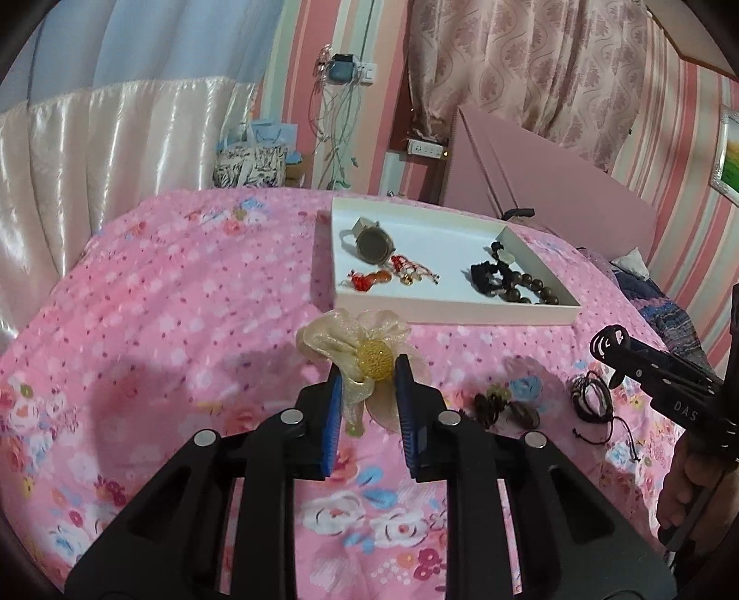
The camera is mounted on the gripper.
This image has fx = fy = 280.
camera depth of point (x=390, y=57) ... 81.8 cm.
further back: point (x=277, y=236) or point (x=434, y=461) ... Point (x=277, y=236).
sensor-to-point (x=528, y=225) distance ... 111.8 cm.
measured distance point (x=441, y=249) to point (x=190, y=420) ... 38.6 cm.
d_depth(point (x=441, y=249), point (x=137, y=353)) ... 24.5 cm.
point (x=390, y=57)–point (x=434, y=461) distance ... 122.0 cm.
